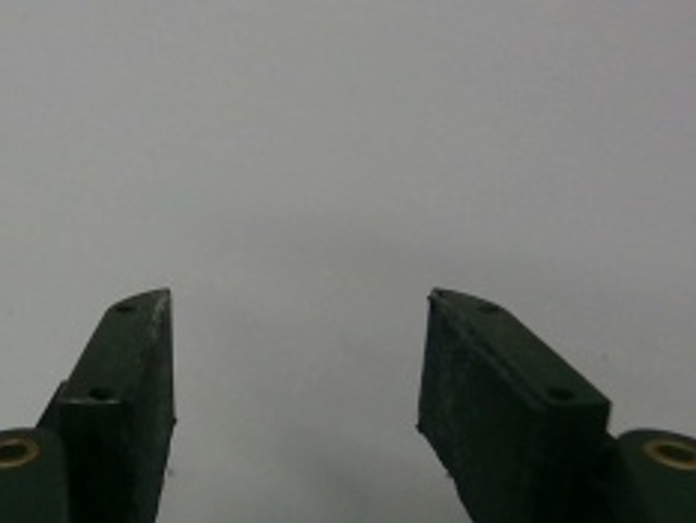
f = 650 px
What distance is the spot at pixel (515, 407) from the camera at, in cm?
7.6 cm
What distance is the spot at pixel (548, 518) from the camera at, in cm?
7.4 cm
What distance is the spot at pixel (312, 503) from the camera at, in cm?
12.1 cm
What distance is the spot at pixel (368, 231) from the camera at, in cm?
16.8 cm
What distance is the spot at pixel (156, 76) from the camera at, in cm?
20.6 cm
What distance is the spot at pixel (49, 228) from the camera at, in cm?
16.0 cm
